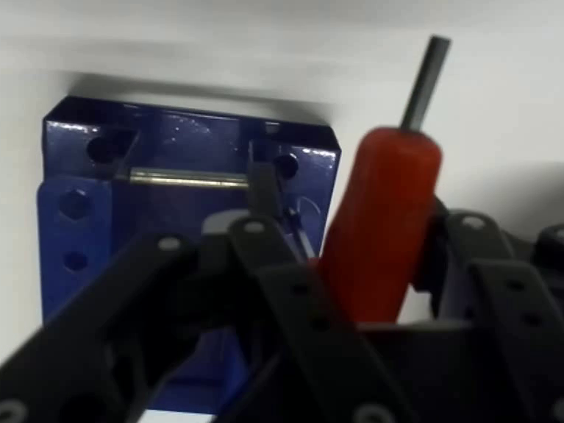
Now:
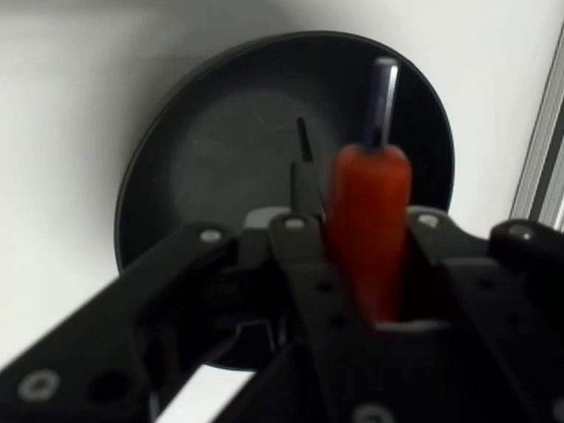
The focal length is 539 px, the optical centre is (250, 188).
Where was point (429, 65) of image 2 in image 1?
out of view
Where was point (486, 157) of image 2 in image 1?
out of view
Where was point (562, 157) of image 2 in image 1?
out of view
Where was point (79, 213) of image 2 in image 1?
hidden
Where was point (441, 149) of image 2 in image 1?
out of view
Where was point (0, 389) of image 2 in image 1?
on the gripper
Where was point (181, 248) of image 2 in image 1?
on the gripper
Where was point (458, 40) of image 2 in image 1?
out of view
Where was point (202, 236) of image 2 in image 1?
on the gripper
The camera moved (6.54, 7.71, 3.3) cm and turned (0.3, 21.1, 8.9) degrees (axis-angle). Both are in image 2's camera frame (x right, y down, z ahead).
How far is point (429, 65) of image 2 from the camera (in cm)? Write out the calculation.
Same point in image 1: out of view, so can't triangulate
Depth by eye ≈ 31.1 cm
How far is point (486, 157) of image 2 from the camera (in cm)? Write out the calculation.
Same point in image 1: out of view, so can't triangulate
Depth by eye ≈ 35.3 cm
